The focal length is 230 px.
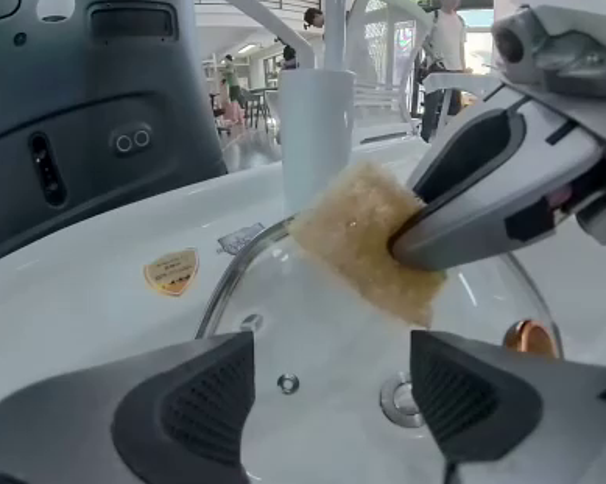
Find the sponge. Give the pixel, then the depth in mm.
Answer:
(355, 237), 120 mm

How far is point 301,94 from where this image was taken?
127 mm

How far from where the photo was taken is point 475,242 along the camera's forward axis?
0.10 m

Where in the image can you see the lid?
[317, 439]

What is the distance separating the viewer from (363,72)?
0.66 meters

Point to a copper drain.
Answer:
[527, 338]

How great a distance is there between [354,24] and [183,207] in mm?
729

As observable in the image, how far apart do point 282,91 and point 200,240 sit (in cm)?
12.3

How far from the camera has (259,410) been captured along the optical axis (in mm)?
99

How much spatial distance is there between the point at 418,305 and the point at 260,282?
0.319 feet

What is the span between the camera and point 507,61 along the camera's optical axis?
3.01 inches

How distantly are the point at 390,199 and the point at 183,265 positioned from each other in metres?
0.14

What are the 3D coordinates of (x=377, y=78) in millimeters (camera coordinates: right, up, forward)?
(266, 609, 711)

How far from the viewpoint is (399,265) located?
0.12 m

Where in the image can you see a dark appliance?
(36, 81)

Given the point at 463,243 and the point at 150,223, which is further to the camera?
the point at 150,223

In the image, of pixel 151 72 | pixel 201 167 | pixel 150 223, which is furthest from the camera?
pixel 201 167

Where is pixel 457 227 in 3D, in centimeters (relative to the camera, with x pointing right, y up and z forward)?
(7.3, 0.5, 9.6)

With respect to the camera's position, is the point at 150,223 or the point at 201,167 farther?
the point at 201,167

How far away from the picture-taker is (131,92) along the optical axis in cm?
24.3

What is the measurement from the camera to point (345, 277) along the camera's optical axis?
0.398ft
